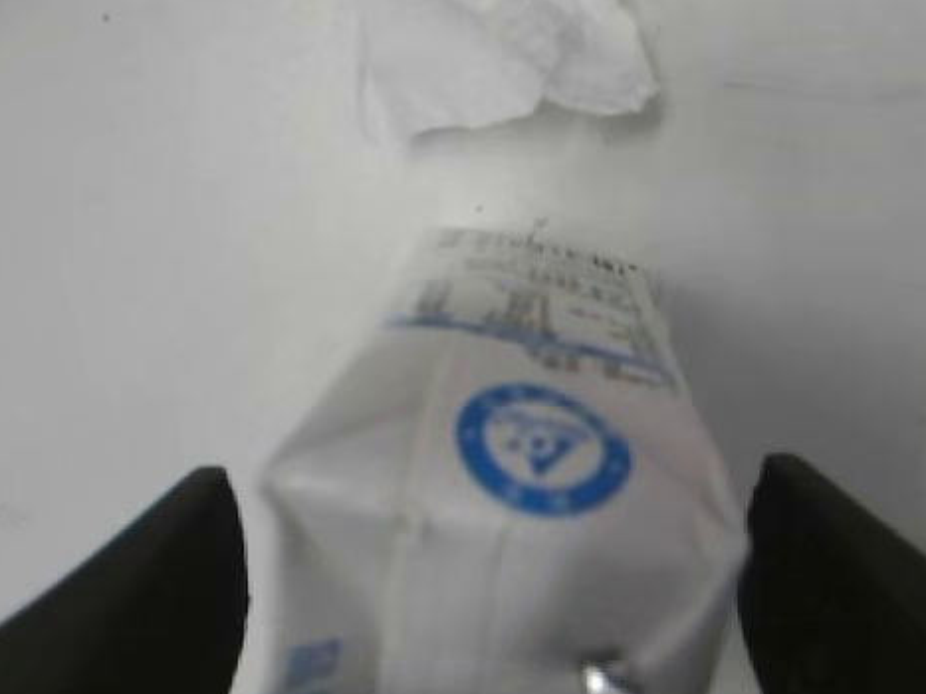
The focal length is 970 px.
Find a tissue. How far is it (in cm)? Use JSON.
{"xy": [494, 16], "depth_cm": 13.4}
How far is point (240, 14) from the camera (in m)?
0.16
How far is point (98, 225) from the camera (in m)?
0.17
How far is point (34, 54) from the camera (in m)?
0.17
